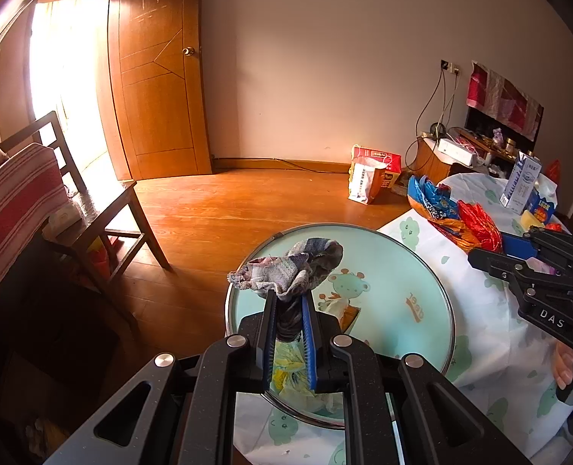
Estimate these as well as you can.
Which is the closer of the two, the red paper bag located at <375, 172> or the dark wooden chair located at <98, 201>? dark wooden chair
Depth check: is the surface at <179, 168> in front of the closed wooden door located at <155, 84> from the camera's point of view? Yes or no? No.
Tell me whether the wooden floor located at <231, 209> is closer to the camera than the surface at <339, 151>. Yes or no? Yes.
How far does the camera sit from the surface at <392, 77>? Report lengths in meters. 1.228
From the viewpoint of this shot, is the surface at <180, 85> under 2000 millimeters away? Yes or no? Yes.
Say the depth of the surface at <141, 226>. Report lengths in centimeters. 83.4
